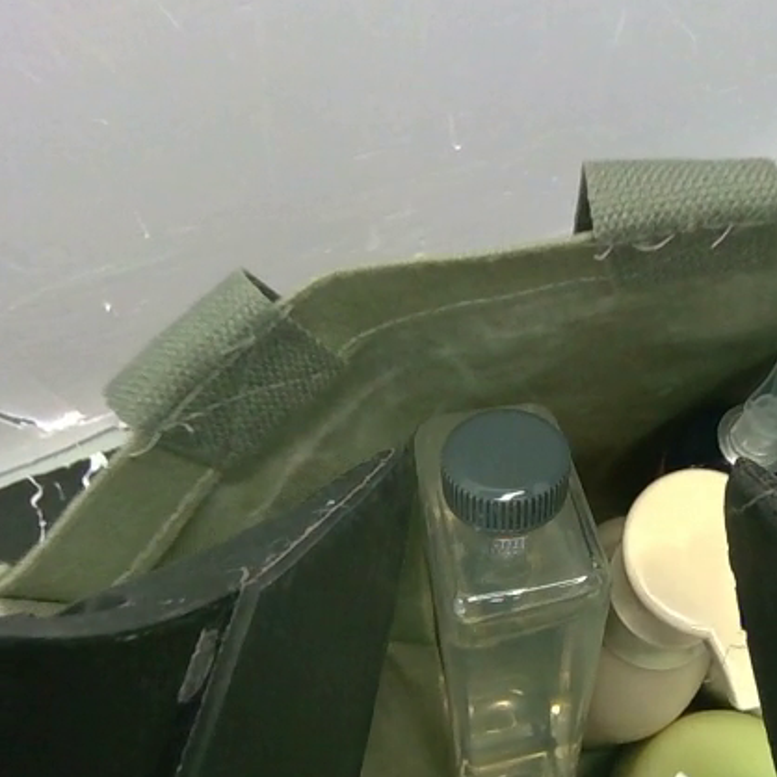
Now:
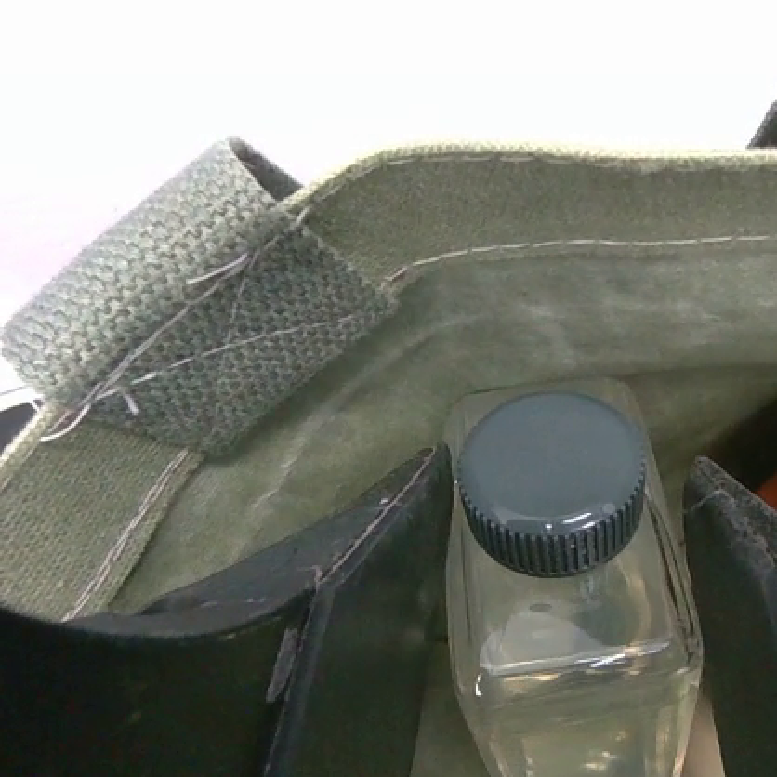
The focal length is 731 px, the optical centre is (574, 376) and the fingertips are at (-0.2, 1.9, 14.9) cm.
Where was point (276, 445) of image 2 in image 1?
[271, 470]
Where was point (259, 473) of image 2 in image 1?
[259, 489]
